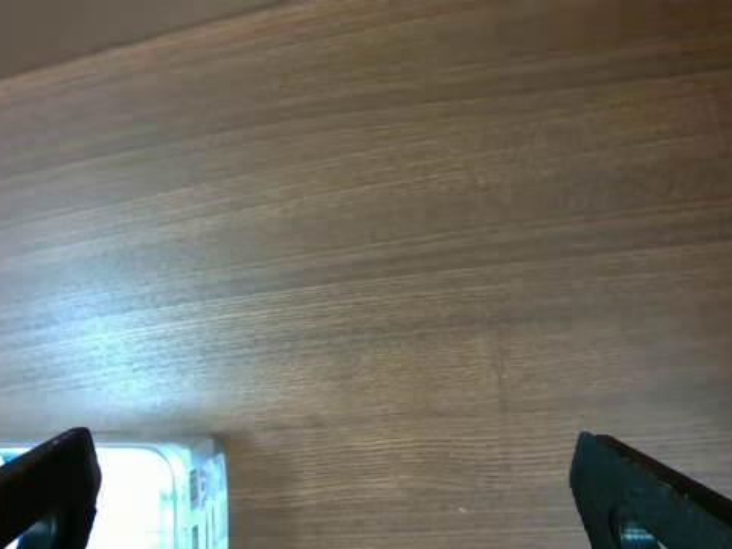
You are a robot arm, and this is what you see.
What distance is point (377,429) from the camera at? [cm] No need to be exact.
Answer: 34
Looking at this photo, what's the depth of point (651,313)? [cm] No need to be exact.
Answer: 33
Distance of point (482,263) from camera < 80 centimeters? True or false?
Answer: True
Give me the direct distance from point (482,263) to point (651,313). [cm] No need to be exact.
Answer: 11
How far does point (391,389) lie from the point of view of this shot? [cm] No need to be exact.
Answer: 35
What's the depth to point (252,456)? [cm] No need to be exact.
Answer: 35
